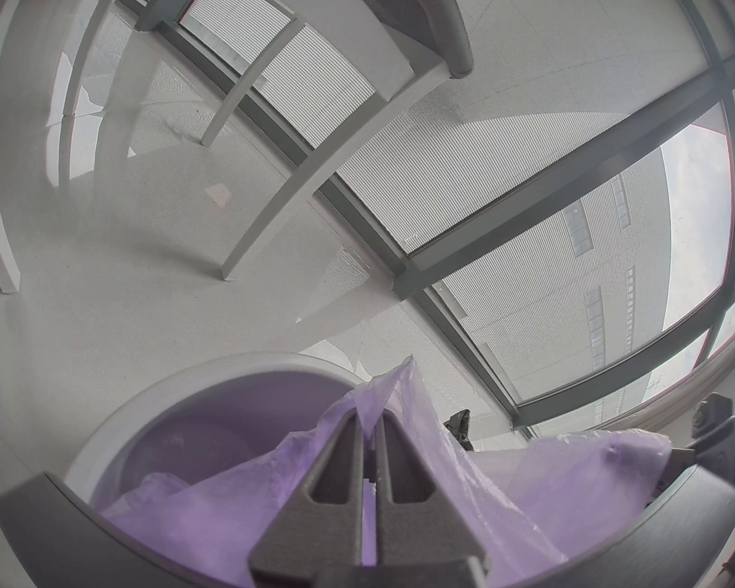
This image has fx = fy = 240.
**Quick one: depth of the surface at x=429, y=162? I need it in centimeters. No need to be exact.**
71 centimetres.

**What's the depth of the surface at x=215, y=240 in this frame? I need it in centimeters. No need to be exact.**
37 centimetres.

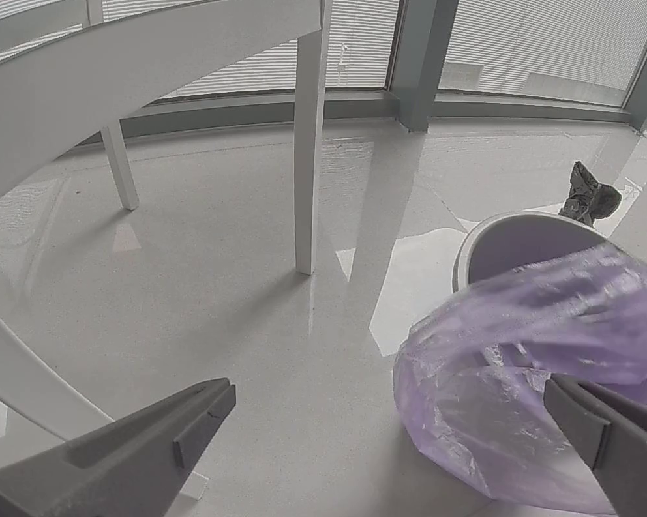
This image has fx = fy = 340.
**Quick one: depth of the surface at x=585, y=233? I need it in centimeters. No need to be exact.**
28 centimetres.

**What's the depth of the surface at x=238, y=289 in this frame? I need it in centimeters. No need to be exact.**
51 centimetres.

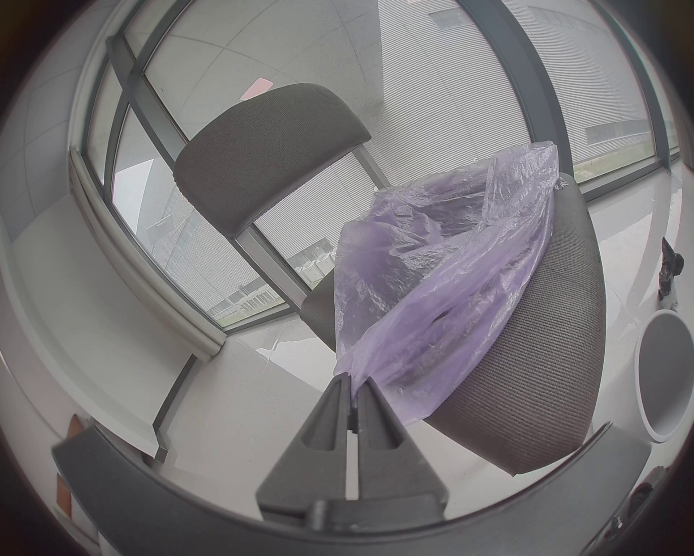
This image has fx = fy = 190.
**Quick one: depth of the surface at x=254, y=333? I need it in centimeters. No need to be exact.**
142 centimetres.

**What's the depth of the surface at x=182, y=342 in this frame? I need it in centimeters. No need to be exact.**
146 centimetres.

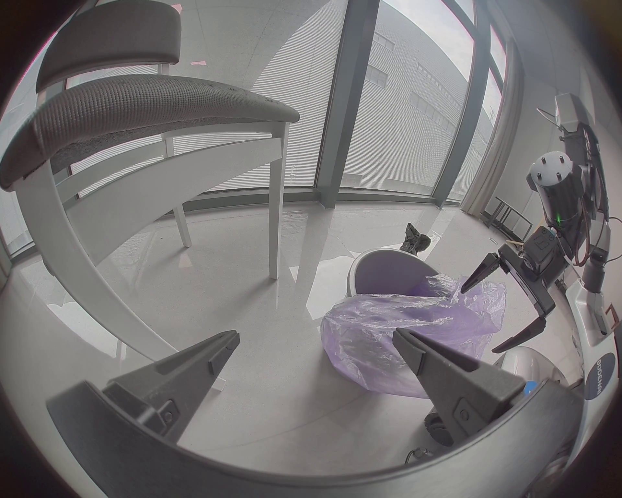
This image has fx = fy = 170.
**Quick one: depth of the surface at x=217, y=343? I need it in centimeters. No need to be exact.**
7 centimetres.

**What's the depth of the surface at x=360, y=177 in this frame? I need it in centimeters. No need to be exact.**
109 centimetres.

